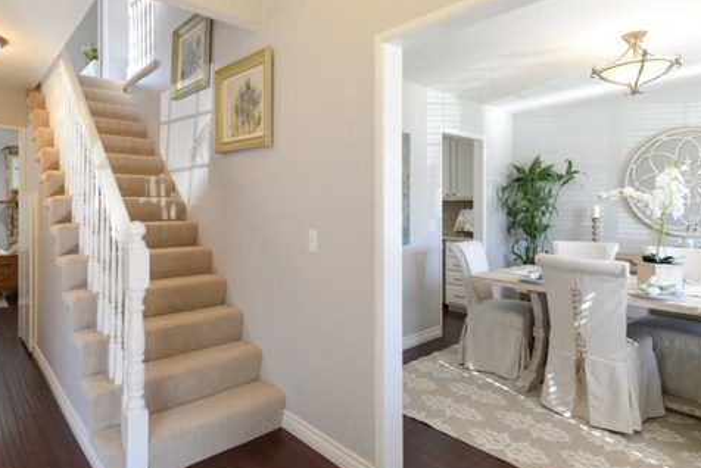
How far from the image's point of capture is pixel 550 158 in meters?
5.52

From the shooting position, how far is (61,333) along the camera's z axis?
109 inches

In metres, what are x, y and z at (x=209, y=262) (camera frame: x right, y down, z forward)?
(-1.07, 0.22, 3.32)

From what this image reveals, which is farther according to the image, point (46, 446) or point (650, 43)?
point (650, 43)

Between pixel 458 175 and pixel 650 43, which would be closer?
pixel 650 43

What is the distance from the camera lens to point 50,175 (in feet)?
10.7

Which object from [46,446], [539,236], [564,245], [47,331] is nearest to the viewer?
[46,446]

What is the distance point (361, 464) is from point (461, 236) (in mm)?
4269

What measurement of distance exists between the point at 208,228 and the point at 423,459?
7.29ft

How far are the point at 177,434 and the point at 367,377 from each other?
982mm

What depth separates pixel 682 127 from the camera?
472 centimetres

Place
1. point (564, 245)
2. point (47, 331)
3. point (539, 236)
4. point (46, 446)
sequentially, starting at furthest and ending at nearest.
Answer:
point (539, 236), point (564, 245), point (47, 331), point (46, 446)

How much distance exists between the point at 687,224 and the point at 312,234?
4198 mm

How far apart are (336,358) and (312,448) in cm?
55

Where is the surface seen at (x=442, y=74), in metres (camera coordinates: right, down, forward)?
(0.82, -1.42, 4.13)

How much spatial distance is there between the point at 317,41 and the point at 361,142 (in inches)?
25.7

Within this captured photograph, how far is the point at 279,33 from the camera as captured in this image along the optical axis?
2.58 m

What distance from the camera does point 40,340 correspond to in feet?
11.5

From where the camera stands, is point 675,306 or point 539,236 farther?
point 539,236

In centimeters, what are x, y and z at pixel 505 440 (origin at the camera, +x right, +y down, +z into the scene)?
(86, 115, 243)

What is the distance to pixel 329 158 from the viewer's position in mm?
2260

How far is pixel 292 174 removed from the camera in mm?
2490

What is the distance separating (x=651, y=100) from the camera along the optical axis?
4.90 m
